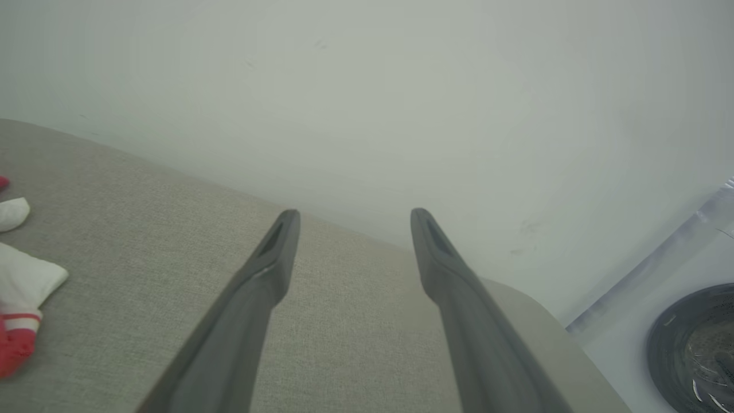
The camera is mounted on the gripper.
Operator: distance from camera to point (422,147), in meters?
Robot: 0.649 meters
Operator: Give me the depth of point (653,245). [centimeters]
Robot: 93.5 centimeters
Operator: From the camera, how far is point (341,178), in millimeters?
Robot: 654 millimeters
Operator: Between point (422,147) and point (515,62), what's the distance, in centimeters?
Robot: 26.3 centimeters
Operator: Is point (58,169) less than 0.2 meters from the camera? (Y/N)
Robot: N
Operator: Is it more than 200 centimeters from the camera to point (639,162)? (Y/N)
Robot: N
